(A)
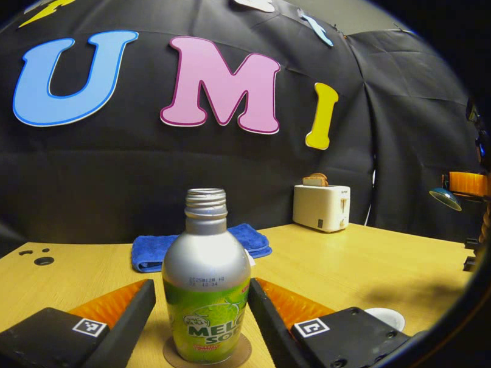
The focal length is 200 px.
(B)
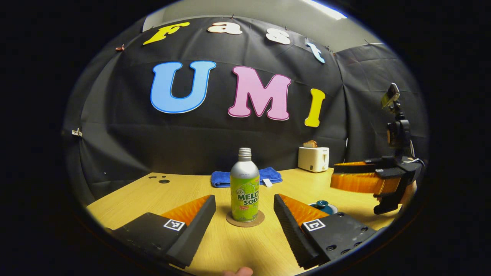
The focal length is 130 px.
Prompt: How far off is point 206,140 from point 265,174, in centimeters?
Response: 33.1 cm

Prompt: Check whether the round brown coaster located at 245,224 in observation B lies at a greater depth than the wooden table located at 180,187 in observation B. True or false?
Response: false

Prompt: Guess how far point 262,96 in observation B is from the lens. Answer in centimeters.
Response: 58.4 cm

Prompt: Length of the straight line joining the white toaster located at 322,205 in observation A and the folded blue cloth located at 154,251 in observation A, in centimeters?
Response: 53.7 cm

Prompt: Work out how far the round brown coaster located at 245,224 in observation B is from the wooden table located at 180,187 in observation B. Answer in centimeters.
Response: 30.6 cm

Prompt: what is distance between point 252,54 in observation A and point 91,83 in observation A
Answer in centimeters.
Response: 44.5 cm

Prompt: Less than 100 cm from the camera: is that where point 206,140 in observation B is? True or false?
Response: true

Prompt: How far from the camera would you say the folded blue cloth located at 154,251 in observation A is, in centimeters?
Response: 34.2 cm

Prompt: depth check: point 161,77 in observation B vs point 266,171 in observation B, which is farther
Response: point 266,171 in observation B

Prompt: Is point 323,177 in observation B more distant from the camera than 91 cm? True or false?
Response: false

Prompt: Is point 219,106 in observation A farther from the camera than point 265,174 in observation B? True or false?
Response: false

